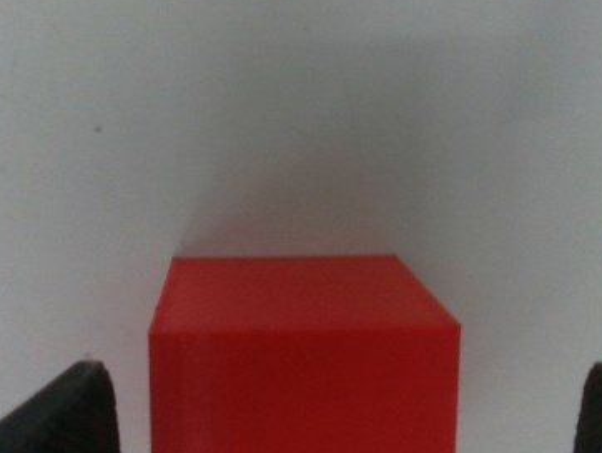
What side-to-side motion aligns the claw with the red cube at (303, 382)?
About 0.7 centimetres left, I think.
